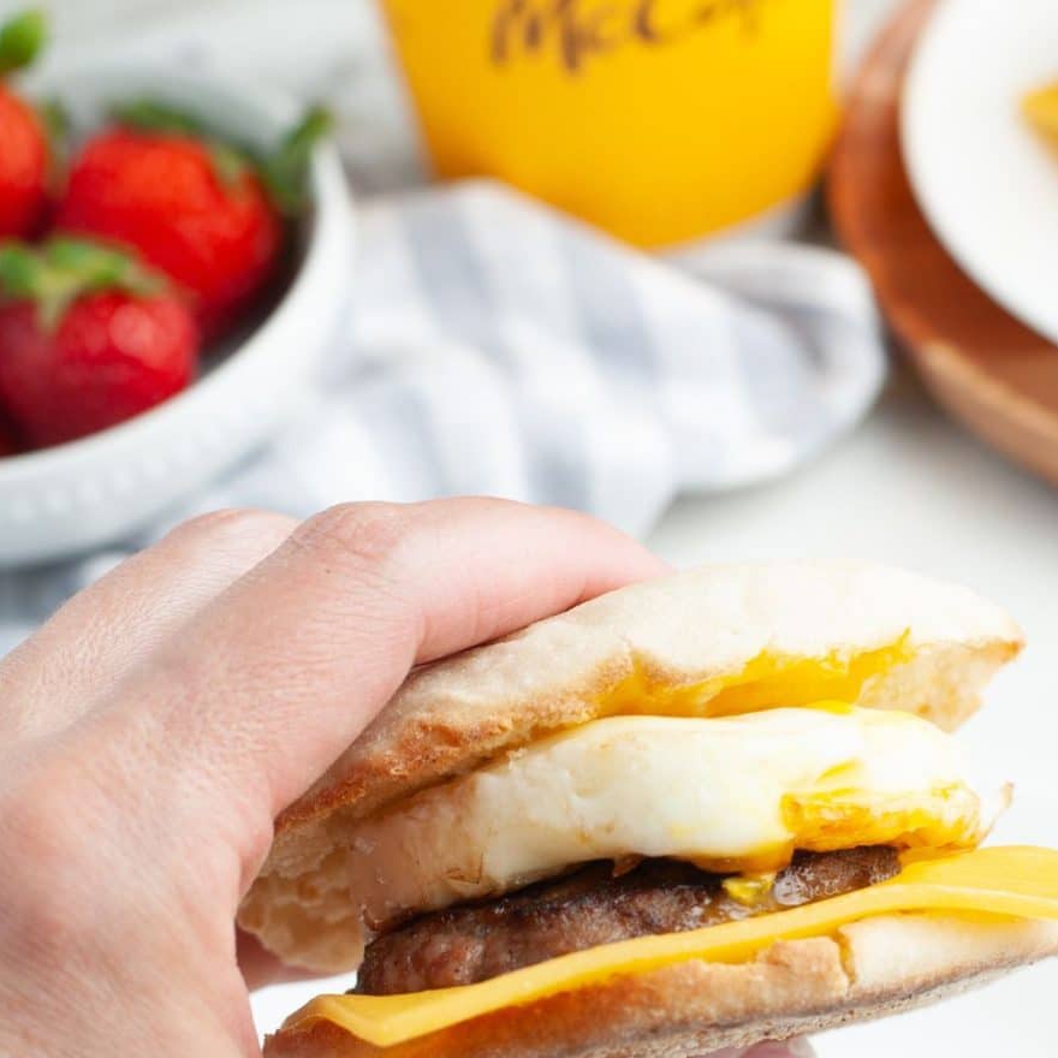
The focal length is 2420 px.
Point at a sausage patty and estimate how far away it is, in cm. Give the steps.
Location: (592, 916)
Endpoints: (362, 964), (895, 857)
Span in the image = √((895 − 362)² + (964 − 857)²) = 544 px
Real span ≈ 6.4 cm
Distance = focal length × real span ÷ span in the image = 2420 × 6.4 ÷ 544 = 28.5 cm
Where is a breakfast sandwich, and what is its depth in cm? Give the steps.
Location: (658, 844)
Endpoints: (271, 950), (1015, 654)
Span in the image = √((1015 − 271)² + (950 − 654)²) = 801 px
Real span ≈ 9.4 cm
Distance = focal length × real span ÷ span in the image = 2420 × 9.4 ÷ 801 = 28.4 cm
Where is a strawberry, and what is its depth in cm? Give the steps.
Location: (189, 206)
Endpoints: (78, 156), (283, 245)
Span in the image = √((283 − 78)² + (245 − 156)²) = 223 px
Real span ≈ 4.2 cm
Distance = focal length × real span ÷ span in the image = 2420 × 4.2 ÷ 223 = 45.6 cm
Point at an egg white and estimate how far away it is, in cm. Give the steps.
Location: (670, 804)
Endpoints: (350, 849), (961, 760)
Span in the image = √((961 − 350)² + (849 − 760)²) = 617 px
Real span ≈ 7.2 cm
Distance = focal length × real span ÷ span in the image = 2420 × 7.2 ÷ 617 = 28.2 cm
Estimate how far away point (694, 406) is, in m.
0.46
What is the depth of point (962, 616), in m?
0.30
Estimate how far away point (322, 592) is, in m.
0.28
